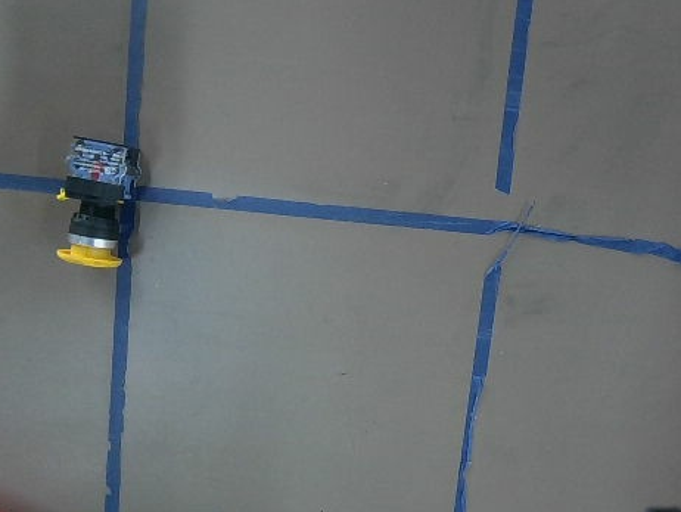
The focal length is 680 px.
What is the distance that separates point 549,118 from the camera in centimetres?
43.4

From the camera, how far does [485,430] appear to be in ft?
1.515

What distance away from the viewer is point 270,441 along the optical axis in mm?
471

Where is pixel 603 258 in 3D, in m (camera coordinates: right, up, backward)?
(0.174, -0.002, -0.443)

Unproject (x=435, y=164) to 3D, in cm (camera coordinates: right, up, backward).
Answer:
(6.1, 5.9, -44.2)

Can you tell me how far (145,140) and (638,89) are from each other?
31.7cm

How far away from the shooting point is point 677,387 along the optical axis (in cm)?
45.1

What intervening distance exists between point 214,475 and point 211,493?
1.3cm

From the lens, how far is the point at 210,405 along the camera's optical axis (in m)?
0.470

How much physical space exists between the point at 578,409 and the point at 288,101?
0.283m

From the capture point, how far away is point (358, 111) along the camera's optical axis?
440 mm

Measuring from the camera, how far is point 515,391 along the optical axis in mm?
457

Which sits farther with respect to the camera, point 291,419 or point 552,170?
point 291,419

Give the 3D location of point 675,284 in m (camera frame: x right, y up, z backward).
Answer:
(0.223, -0.018, -0.442)

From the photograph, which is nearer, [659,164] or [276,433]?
[659,164]

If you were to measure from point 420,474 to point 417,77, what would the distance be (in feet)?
0.875

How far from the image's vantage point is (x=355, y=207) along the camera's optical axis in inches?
17.64

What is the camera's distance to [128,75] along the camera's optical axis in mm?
446

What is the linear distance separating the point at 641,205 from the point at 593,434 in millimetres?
159

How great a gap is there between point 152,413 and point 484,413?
0.227 metres
